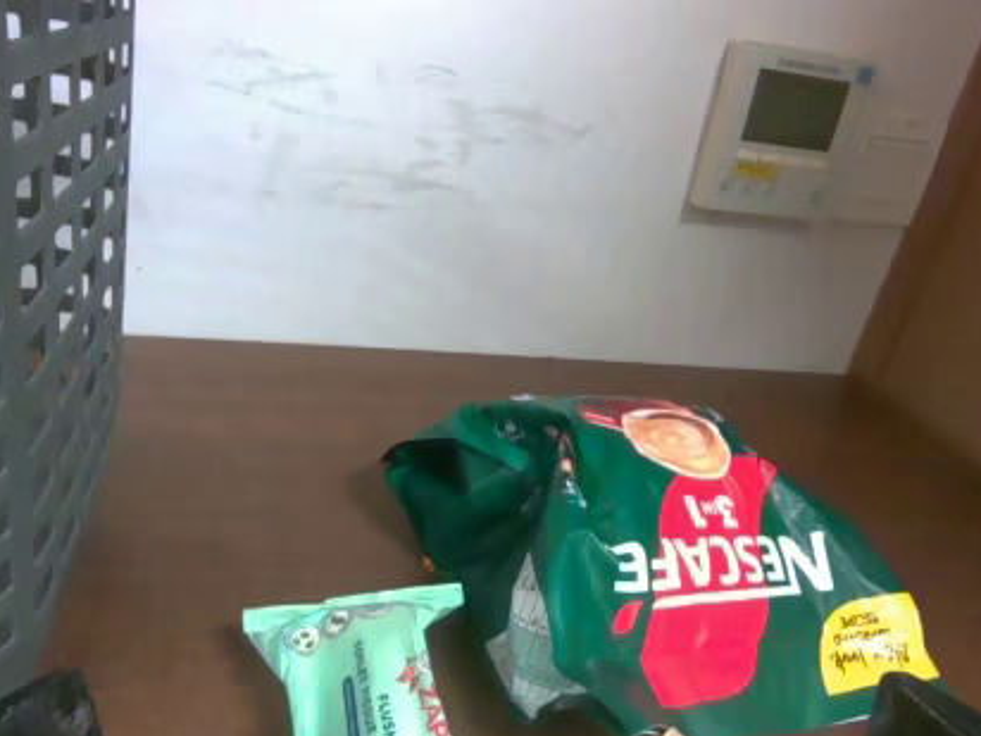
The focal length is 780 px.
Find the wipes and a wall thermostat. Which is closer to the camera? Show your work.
Wipes: pixel (377, 730), depth ≈ 24.5 cm
Wall thermostat: pixel (789, 125), depth ≈ 59.6 cm
Comparison: 24.5 < 59.6
Closer: wipes
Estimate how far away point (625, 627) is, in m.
0.287
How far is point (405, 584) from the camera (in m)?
0.381
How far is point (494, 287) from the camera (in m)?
0.622
